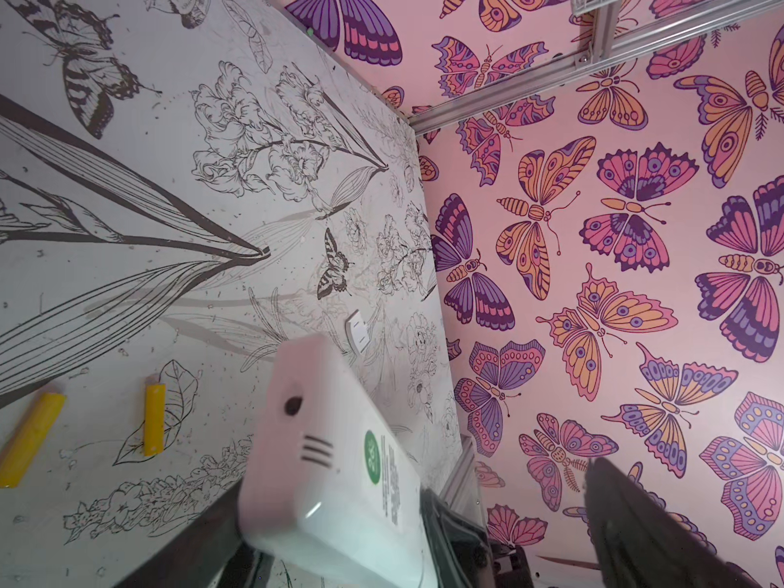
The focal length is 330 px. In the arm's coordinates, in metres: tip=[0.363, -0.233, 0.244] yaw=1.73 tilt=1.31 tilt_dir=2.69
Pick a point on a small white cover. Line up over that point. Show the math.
Small white cover: at (357, 331)
Going straight down, the gripper lands at: (38, 470)
Gap right in the picture ≈ 0.255 m
Gap up in the picture ≈ 0.150 m
Picture right, in the arm's axes = (cos(yaw), sin(yaw)) = (cos(1.73), sin(1.73)) = (-0.159, 0.987)
Picture up, in the arm's axes = (-sin(yaw), cos(yaw)) = (-0.987, -0.159)
Move = gap right × picture right + gap up × picture up = 0.255 × (-0.159, 0.987) + 0.150 × (-0.987, -0.159) = (-0.189, 0.228) m
Target = tip + move = (0.363, -0.233) + (-0.189, 0.228) = (0.174, -0.005) m
Length of the move = √((-0.189)² + 0.228²) = 0.296 m
Lined up before moving (within 0.02 m)? 0.296 ≥ 0.02, so no
